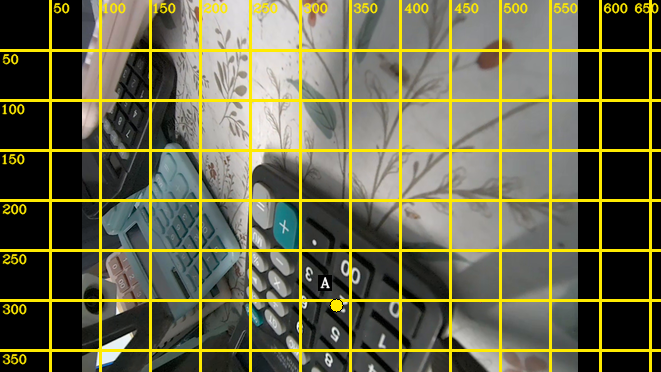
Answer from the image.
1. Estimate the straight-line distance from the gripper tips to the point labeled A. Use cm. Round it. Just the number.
3
